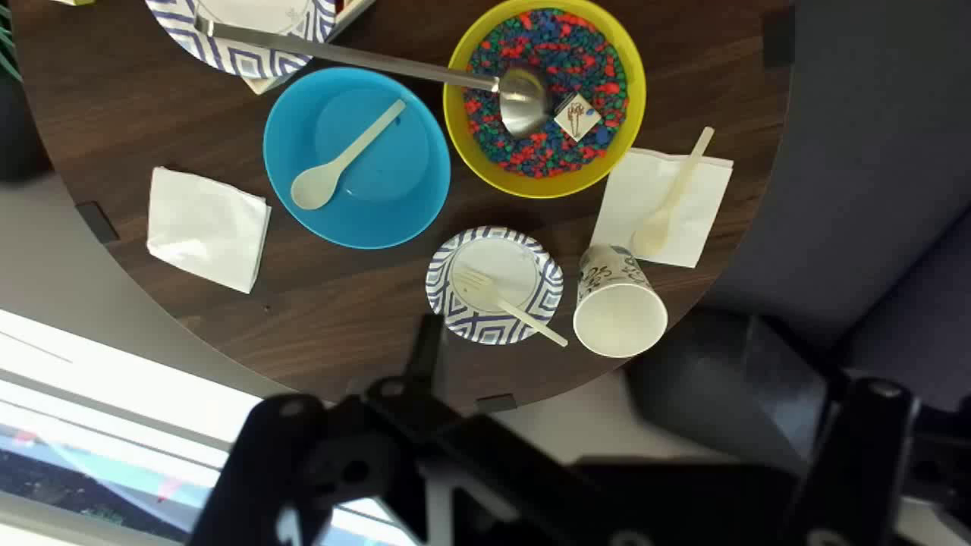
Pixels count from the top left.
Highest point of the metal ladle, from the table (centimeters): 7.0
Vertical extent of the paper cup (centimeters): 11.2
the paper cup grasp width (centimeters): 8.3
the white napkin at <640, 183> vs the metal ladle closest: metal ladle
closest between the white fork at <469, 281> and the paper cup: paper cup
